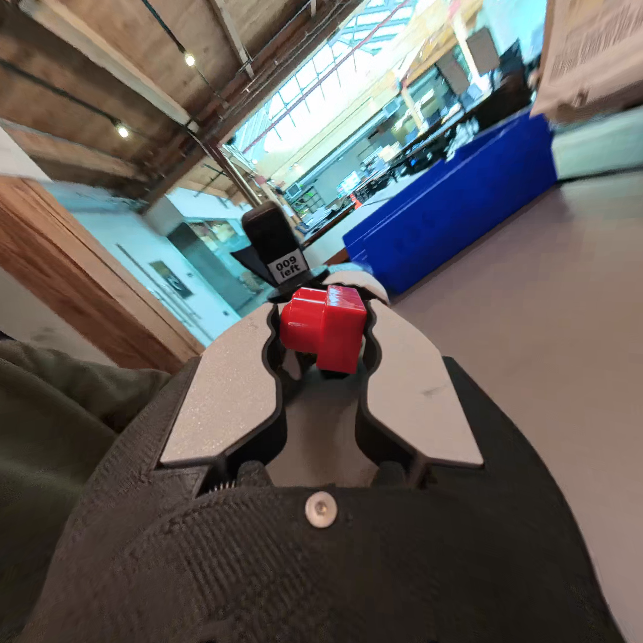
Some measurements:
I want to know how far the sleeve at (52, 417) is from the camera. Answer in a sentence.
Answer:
The distance between the lens and the sleeve at (52, 417) is 30.1 centimetres.
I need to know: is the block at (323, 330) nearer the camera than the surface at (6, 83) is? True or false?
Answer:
True.
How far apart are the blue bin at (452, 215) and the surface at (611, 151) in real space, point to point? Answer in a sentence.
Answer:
The direct distance between the blue bin at (452, 215) and the surface at (611, 151) works out to 20.9 centimetres.
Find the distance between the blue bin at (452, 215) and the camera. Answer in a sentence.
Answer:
The blue bin at (452, 215) lies at roughly 37.2 centimetres from the camera.
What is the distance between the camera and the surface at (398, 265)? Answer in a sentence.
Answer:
The camera is separated from the surface at (398, 265) by 39.1 centimetres.
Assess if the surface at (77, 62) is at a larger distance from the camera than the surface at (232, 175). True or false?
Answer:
False.
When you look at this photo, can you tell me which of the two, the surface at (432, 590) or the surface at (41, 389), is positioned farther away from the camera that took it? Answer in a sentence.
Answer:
From the camera's viewpoint, the farther of the surface at (432, 590) and the surface at (41, 389) is the surface at (41, 389).
